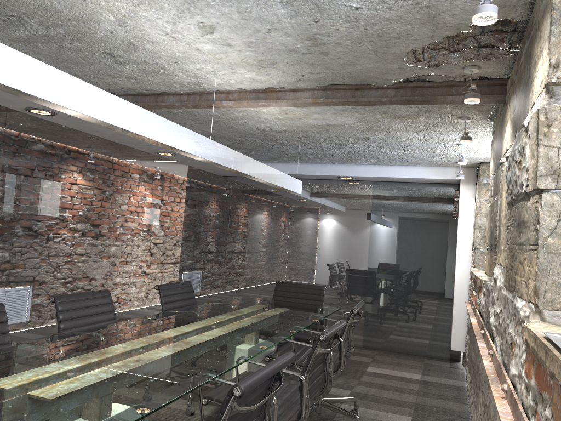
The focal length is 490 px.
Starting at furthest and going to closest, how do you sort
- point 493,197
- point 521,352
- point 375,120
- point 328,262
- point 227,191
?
1. point 227,191
2. point 328,262
3. point 375,120
4. point 493,197
5. point 521,352

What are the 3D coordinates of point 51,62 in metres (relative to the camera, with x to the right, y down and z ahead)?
(-1.32, -0.85, 2.79)

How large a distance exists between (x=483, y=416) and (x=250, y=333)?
4.43 ft

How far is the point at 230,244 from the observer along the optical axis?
652 centimetres

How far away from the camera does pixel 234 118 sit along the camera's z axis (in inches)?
151

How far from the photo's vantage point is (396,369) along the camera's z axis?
4936 mm

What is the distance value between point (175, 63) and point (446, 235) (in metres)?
4.01

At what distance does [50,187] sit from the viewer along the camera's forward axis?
4.51 metres

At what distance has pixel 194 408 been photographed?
331 cm

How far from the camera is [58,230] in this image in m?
4.63

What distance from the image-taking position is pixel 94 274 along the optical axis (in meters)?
5.13

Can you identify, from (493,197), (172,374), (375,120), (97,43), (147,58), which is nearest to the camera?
(172,374)

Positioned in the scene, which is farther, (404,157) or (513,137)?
(404,157)

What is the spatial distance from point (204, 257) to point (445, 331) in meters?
3.21

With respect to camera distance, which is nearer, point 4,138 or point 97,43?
point 97,43

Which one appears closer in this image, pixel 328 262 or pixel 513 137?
pixel 513 137

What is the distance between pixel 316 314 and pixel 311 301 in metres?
0.83

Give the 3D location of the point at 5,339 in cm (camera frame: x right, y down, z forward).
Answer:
(-129, 60, 227)

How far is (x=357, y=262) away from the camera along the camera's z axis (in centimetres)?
594

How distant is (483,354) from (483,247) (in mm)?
2838

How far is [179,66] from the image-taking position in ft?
8.85

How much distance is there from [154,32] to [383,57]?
1.09 meters

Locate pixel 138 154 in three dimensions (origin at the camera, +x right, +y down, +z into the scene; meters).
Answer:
(-1.68, -0.66, 5.73)
